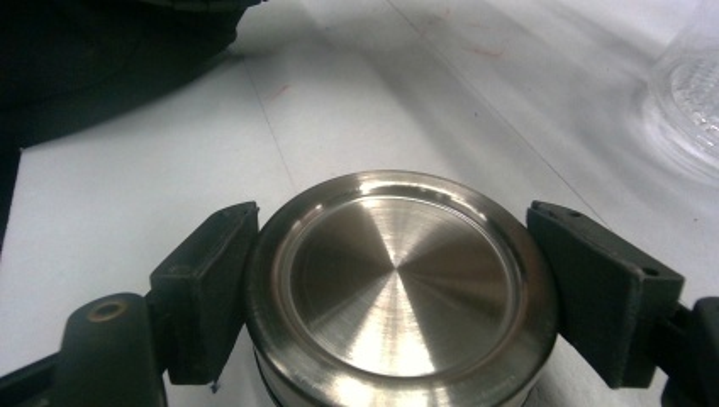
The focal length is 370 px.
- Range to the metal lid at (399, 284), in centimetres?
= 8
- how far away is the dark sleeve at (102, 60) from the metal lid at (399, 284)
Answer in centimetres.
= 17
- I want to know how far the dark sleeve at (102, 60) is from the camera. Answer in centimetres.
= 16
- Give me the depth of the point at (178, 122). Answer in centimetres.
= 17
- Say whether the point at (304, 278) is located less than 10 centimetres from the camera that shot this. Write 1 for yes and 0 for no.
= 1
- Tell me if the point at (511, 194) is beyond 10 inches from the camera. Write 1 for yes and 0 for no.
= 0
